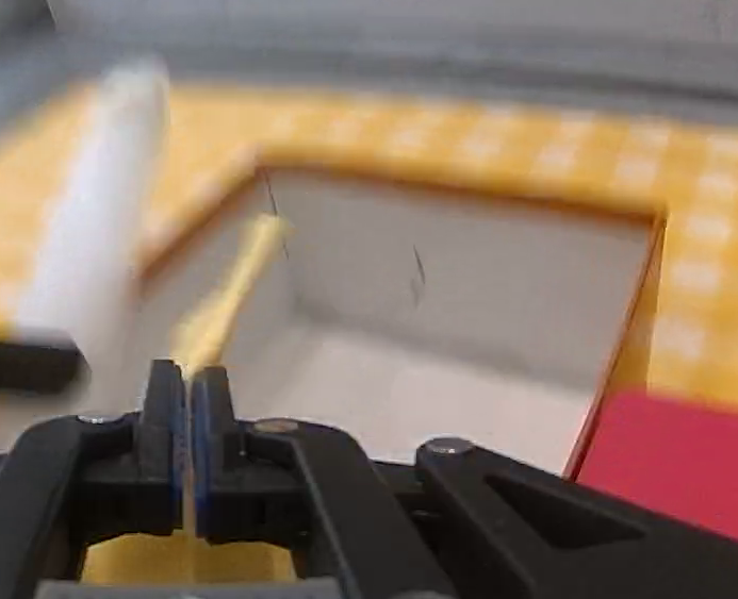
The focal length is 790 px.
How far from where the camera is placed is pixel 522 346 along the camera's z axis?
16.31 inches

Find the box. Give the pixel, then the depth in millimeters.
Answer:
(471, 288), 408 millimeters

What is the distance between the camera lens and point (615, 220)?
0.343 m

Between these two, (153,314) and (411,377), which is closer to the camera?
(153,314)

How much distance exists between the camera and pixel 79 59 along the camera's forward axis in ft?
7.293

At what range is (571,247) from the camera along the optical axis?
0.362 meters

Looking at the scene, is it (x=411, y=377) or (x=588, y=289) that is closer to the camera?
(x=588, y=289)

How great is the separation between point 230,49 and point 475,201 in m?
1.821

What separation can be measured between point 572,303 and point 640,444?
5.65 inches

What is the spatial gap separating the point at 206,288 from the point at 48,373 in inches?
7.12

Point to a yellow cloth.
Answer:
(236, 278)

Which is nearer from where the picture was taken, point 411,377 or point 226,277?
point 226,277

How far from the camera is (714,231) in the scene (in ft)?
1.621

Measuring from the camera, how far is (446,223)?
39.0 centimetres

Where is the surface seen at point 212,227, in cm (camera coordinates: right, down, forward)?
(-7.5, -3.5, 37.8)

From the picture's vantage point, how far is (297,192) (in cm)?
41.8

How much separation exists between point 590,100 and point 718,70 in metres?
0.312

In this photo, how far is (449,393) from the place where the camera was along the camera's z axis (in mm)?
427

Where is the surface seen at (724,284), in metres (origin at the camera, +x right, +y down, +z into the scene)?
(0.219, -0.003, 0.454)
